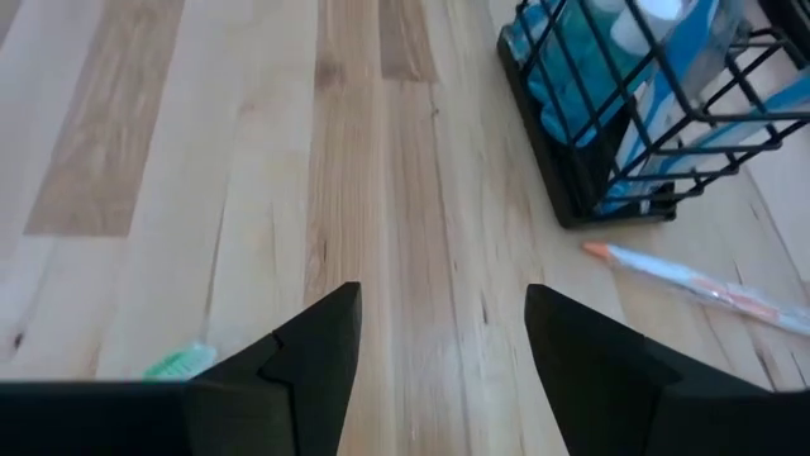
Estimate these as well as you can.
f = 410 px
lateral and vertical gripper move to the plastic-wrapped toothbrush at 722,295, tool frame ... right 17.7 cm / down 6.5 cm
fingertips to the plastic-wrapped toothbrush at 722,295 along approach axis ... 11.6 cm
